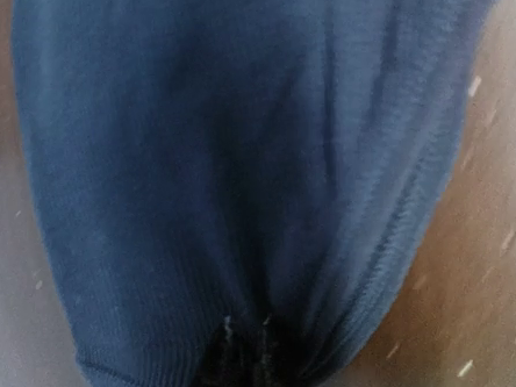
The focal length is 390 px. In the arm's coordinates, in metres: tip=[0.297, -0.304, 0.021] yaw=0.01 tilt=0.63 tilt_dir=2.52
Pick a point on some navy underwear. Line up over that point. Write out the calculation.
Navy underwear: pixel (243, 115)
Going straight down, the gripper lands at: (261, 326)
Gap right in the image ≈ -0.003 m
Gap up in the image ≈ 0.058 m
Image right, in the arm's axes = (cos(yaw), sin(yaw)) = (cos(0.01), sin(0.01)) = (1.000, 0.010)
Image up, in the arm's axes = (-sin(yaw), cos(yaw)) = (-0.010, 1.000)
Move = gap right × image right + gap up × image up = -0.003 × (1.000, 0.010) + 0.058 × (-0.010, 1.000) = (-0.004, 0.058) m
New position = tip + move = (0.297, -0.304) + (-0.004, 0.058) = (0.293, -0.246) m
Length of the move = √((-0.004)² + 0.058²) = 0.058 m
Lined up before the move (within 0.02 m)? 0.058 ≥ 0.02, so no
